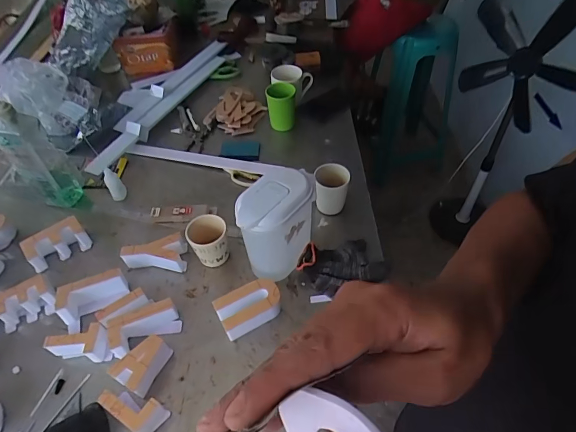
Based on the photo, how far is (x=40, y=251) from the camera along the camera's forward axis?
0.786 m

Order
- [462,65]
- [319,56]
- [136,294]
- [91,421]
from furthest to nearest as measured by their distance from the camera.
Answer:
[462,65], [319,56], [136,294], [91,421]

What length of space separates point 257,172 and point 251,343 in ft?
1.410

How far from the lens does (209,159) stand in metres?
0.990

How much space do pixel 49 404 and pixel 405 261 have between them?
1427mm

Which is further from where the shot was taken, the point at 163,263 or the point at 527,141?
the point at 527,141

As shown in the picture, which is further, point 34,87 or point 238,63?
point 238,63

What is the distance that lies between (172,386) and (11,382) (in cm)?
27.7

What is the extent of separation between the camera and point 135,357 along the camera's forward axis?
617 mm

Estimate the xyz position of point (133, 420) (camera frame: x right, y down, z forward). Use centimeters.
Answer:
(-22.1, 29.4, 55.4)

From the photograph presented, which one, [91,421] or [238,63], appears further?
[238,63]

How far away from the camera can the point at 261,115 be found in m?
1.128

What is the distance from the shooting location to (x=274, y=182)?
2.152ft

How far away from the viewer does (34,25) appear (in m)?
1.780

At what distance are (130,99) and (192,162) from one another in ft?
1.330

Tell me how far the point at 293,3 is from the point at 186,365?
1.684 m

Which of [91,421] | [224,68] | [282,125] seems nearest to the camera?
[91,421]

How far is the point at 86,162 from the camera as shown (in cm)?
102.9

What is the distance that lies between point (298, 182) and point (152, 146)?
556mm

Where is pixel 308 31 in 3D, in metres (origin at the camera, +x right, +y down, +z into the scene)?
(0.077, -0.699, 1.479)

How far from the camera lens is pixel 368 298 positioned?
0.180m

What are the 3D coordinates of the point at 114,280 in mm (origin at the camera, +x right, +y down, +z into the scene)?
(-325, 121, 729)

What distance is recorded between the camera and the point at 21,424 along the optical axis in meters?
0.602
